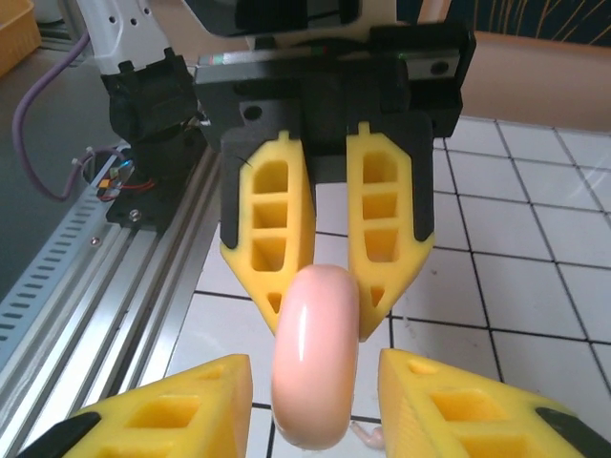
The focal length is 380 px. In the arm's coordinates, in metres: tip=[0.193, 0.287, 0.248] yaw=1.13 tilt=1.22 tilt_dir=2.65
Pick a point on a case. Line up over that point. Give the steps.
Case: pixel (314, 364)
Where the gripper would land: (313, 372)
Offset right in the picture: about -0.001 m
Offset up in the picture: about -0.003 m
Picture right, in the arm's axes = (cos(yaw), sin(yaw)) = (cos(1.13), sin(1.13)) = (0.427, 0.904)
Picture up, in the arm's axes = (-sin(yaw), cos(yaw)) = (-0.904, 0.427)
Move = offset right * picture right + offset up * picture up = -0.001 * (0.427, 0.904) + (-0.003) * (-0.904, 0.427) = (0.002, -0.002) m
Target = tip + move = (0.193, 0.287) + (0.002, -0.002) = (0.195, 0.285) m
Length of the move = sqrt(0.002^2 + (-0.002)^2) = 0.003 m
Lined up already (within 0.02 m)? 0.003 < 0.02, so yes
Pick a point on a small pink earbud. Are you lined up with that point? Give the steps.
Small pink earbud: pixel (368, 437)
Where the gripper would land: (313, 372)
Offset right in the picture: about 0.074 m
Offset up in the picture: about 0.046 m (measured parallel to the ground, though from here the point appears below the landing spot)
Picture right, in the arm's axes = (cos(yaw), sin(yaw)) = (cos(1.13), sin(1.13)) = (0.427, 0.904)
Picture up, in the arm's axes = (-sin(yaw), cos(yaw)) = (-0.904, 0.427)
Move = offset right * picture right + offset up * picture up = 0.074 * (0.427, 0.904) + 0.046 * (-0.904, 0.427) = (-0.010, 0.087) m
Target = tip + move = (0.193, 0.287) + (-0.010, 0.087) = (0.183, 0.374) m
Length of the move = sqrt((-0.010)^2 + 0.087^2) = 0.088 m
Lined up (within 0.02 m)? 0.088 >= 0.02, so no
